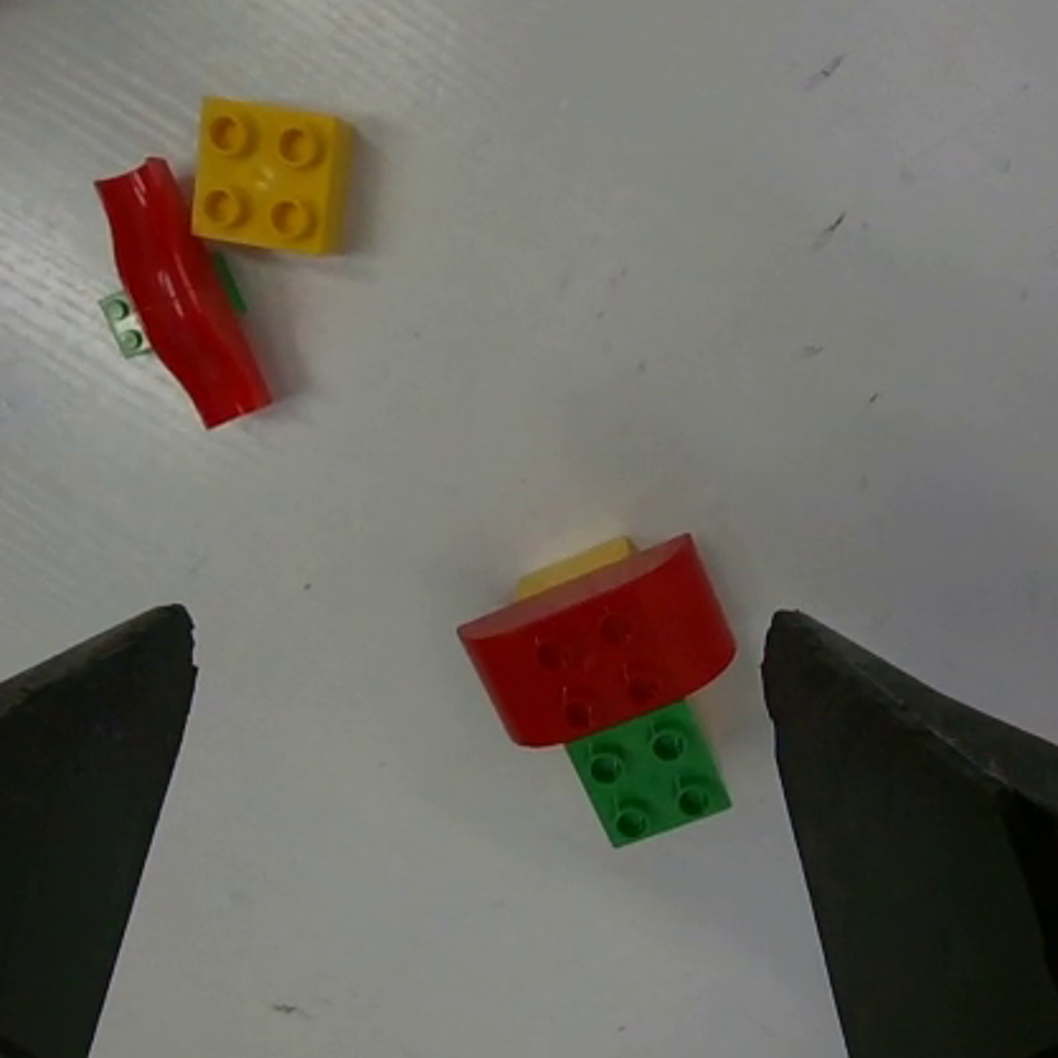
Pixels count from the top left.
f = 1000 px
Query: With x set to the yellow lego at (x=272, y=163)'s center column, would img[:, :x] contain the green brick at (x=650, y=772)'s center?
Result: no
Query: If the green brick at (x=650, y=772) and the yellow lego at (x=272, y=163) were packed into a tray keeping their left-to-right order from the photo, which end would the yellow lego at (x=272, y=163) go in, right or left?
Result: left
